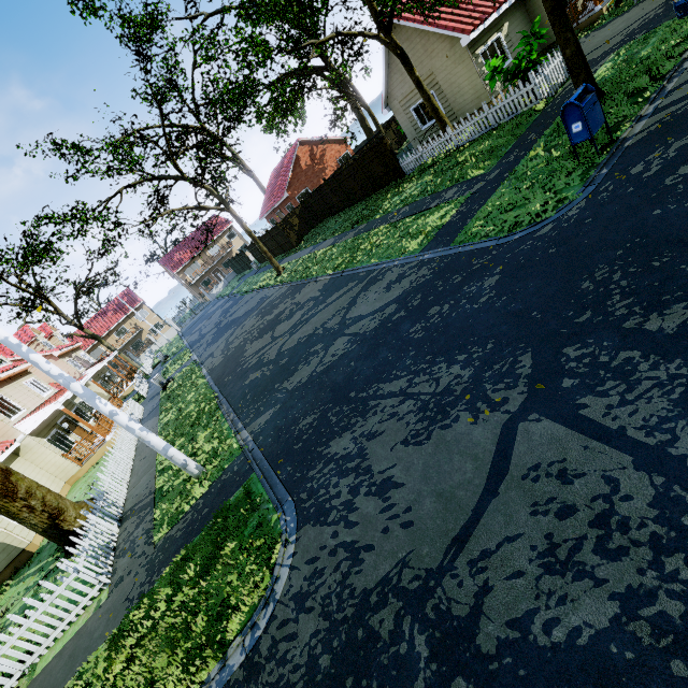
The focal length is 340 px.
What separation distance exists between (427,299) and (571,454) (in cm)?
482

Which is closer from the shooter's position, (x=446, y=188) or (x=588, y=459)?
(x=588, y=459)

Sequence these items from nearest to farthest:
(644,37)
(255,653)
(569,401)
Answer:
(569,401) → (255,653) → (644,37)

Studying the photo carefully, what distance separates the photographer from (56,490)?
16.3 m

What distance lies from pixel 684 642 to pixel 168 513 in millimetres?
8884

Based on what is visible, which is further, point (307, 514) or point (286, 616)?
point (307, 514)

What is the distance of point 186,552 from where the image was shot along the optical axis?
649cm

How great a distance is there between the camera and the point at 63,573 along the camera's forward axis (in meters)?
9.60

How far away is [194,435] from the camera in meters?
11.3

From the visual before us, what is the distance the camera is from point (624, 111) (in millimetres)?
8172

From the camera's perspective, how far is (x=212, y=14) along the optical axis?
29.2m

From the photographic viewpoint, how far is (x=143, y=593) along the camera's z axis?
20.7 feet

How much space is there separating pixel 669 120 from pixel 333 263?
459 inches

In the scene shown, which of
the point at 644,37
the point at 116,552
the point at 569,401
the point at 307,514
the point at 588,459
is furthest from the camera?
the point at 644,37

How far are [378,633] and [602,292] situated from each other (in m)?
4.90

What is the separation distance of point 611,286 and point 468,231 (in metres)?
4.76

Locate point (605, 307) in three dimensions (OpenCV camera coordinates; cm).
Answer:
(337, -46, 443)

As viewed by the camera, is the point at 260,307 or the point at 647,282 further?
the point at 260,307

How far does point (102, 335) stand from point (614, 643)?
2540 inches

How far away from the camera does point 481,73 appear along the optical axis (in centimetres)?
1662

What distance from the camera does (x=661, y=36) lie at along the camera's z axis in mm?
10000

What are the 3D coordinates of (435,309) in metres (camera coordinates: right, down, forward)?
(1.92, -0.73, 7.19)

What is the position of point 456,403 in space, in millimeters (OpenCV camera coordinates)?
(1602, 851, 4906)
